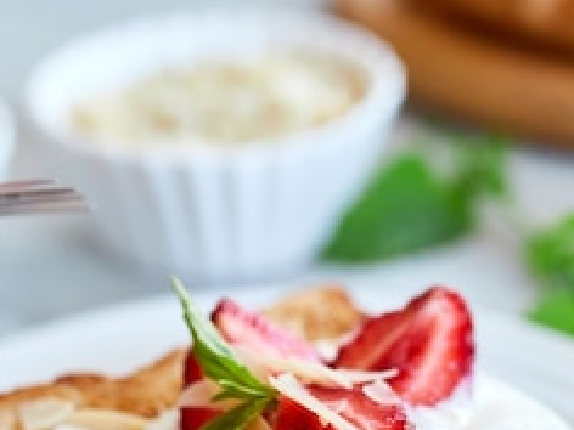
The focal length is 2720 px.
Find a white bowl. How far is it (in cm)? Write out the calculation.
Location: (207, 173)
Opposite edges: (42, 149), (387, 139)
Size in the image = √((387 − 42)² + (149 − 139)²) = 345 px
True size ≈ 8.2 cm
Depth = focal length × true size / size in the image = 2720 × 8.2 / 345 = 64.6 cm
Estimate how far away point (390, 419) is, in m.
0.466
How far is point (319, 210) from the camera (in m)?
0.652
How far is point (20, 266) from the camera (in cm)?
67.6
